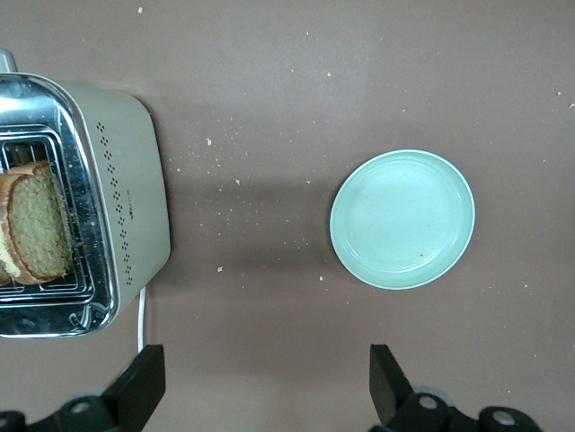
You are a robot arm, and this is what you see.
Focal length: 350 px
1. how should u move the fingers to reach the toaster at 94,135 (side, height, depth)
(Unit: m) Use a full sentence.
That's 0.168 metres to the left, 0.125 metres up and 0.161 metres forward.
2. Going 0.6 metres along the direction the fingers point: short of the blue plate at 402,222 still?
No
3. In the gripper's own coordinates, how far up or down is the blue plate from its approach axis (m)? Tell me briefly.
0.029 metres up.
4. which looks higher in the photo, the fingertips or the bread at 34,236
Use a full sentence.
The bread at 34,236 is higher in the photo.
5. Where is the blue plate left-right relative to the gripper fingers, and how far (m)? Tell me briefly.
Looks like 0.169 metres to the right.
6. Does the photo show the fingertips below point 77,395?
No.
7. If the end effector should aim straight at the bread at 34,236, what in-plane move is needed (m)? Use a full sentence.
0.209 metres to the left and 0.037 metres up should do it.
